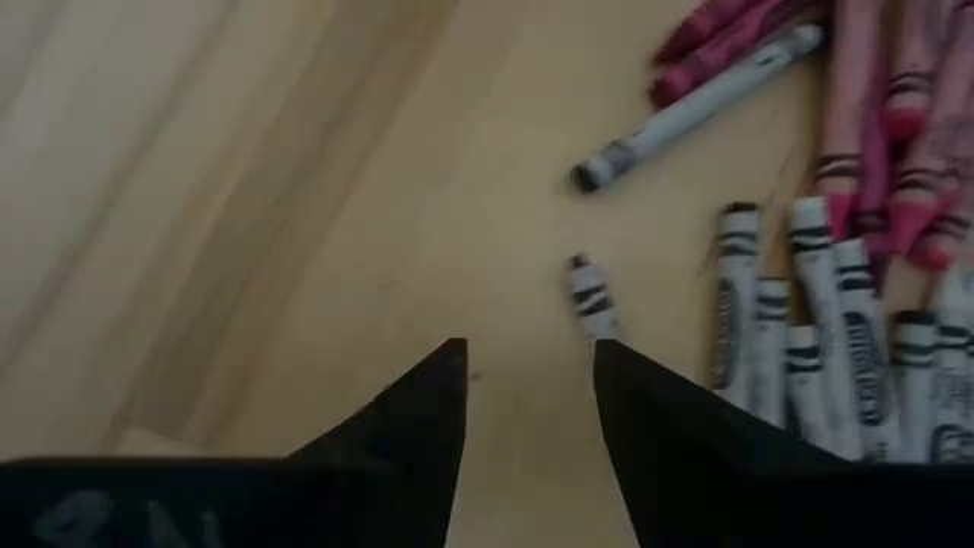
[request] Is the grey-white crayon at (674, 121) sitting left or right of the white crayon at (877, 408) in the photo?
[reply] Left.
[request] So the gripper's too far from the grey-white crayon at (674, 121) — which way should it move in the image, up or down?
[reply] Up.
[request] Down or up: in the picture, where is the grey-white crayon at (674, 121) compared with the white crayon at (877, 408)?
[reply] Up.
